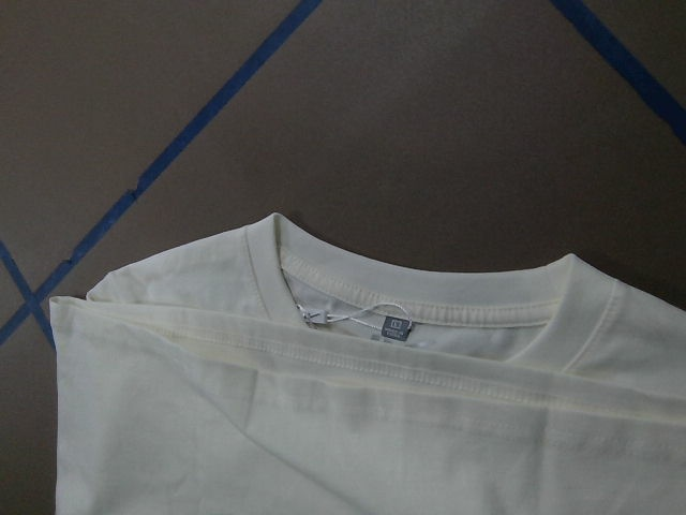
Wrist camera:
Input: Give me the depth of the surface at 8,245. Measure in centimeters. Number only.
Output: 38.2
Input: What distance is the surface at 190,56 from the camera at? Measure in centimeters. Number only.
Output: 32.0
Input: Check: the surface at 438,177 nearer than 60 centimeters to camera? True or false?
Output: True
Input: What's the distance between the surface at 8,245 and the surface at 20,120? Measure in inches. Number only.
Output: 3.8
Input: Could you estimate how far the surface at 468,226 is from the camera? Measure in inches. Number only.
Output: 10.3
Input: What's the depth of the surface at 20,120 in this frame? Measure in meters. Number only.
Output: 0.375
